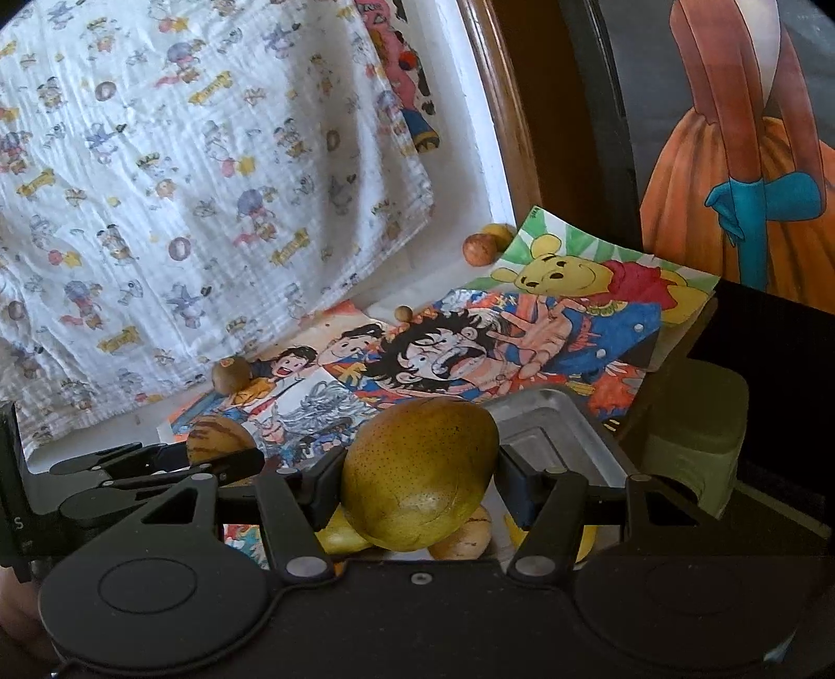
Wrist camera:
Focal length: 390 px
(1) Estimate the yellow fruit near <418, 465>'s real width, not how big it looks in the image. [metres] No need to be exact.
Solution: 0.04 meters.
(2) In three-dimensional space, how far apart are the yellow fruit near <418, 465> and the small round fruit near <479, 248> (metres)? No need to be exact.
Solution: 0.65 meters.
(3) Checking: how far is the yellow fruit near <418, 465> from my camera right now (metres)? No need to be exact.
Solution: 0.11 meters.
